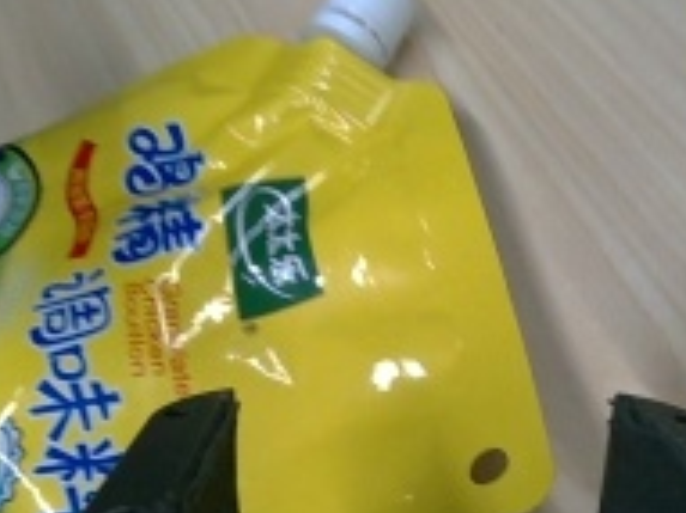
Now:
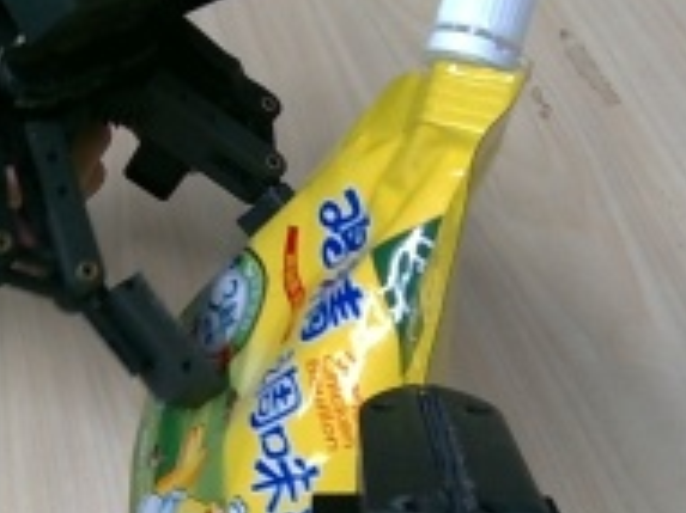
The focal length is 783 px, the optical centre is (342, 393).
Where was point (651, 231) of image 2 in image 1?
[458, 17]
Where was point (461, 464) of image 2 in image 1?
on the gripper
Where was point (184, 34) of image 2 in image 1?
out of view
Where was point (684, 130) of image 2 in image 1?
out of view
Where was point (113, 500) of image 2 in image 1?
out of view
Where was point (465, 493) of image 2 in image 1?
on the gripper
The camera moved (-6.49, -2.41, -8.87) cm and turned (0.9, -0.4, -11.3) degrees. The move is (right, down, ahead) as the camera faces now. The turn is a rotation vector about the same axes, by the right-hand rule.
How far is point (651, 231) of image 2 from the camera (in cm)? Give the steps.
In image 1: (458, 17)
Lens distortion: small
With the camera's turn undone = (458, 17) rotated by (-0.9, 0.4, 11.3) degrees = (533, 62)
Disparity in y = 62 - 231 = -169 px
Pixels from centre = 62 - 393 = -331 px
Depth = (focal length * move down - pixels from centre * move ahead) / disparity = (783 * (-2.41) - (-331) * (-8.87)) / (-169) = (-1887.03 - 2935.97) / (-169) = -4823 / (-169) = 28.5 cm
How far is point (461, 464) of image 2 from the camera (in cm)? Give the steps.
In image 1: it moves with the camera, so can't triangulate
Estimated depth: about 9.0 cm
